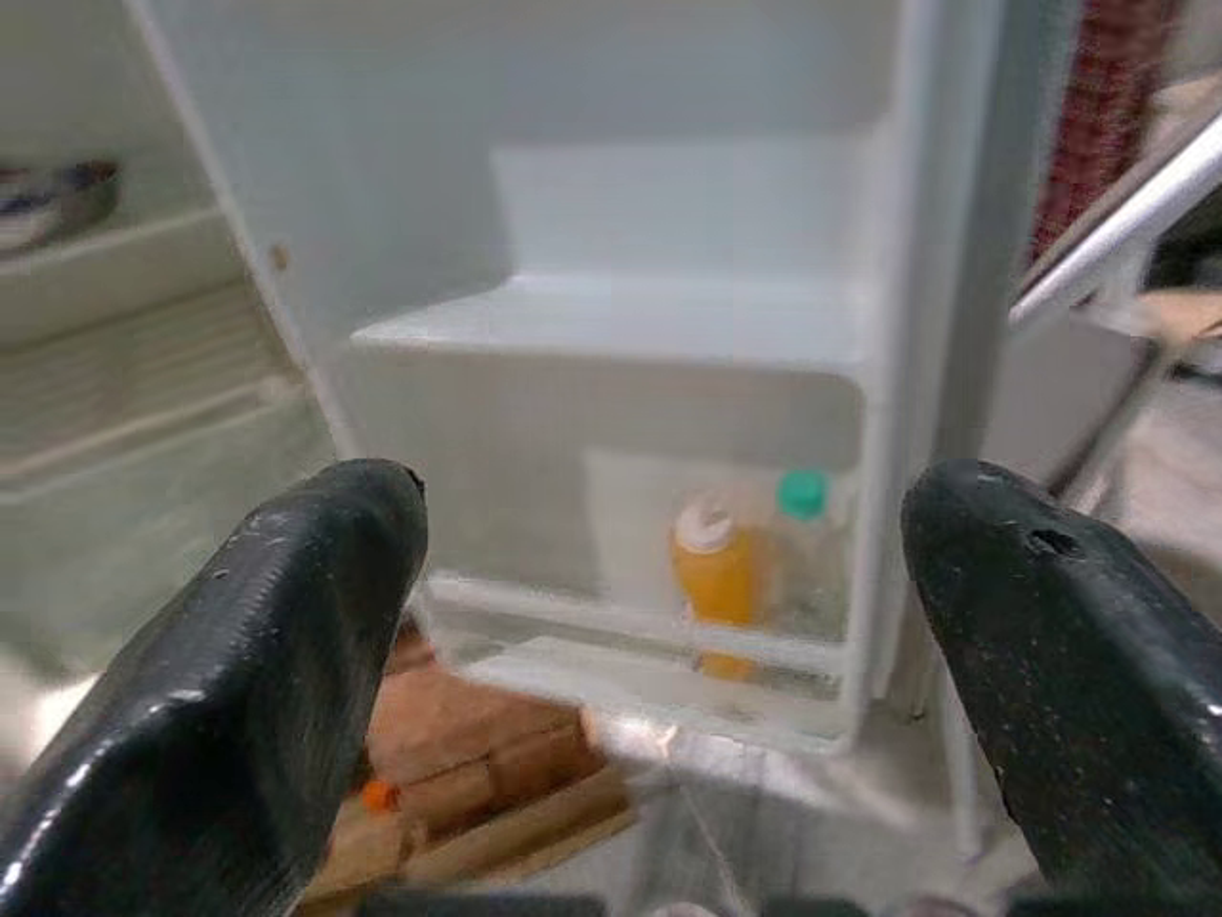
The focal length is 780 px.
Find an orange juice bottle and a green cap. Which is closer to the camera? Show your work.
Orange juice bottle: at (711, 545), depth ≈ 53.9 cm
Green cap: at (804, 488), depth ≈ 48.9 cm
Depths: 48.9 < 53.9
Answer: green cap
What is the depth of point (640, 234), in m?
0.440
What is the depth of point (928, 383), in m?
0.363
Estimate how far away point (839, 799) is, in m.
0.845
